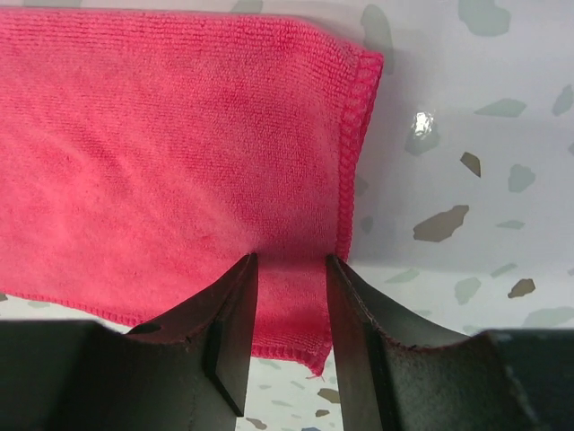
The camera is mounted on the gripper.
For this image, determine the depth of pixel (367, 171). I need it in cm.
approximately 12.6cm
Which one is closer up, pixel (510, 124) or pixel (179, 178)?
pixel (510, 124)
How far is pixel (176, 67) from pixel (131, 39) in cm?
approximately 1.5cm
Is pixel (73, 130) less than 7cm out from the lens?
nope
How far does pixel (184, 271) lie from the point of view of this shot in cm?
approximately 16.7cm
Find the depth of pixel (176, 67). I need it in cm.
approximately 11.0cm
How far away does pixel (131, 39) sit from the point where this was shot in cm?
approximately 10.7cm
So how far is pixel (184, 271) from pixel (367, 171) in cm?
approximately 9.7cm
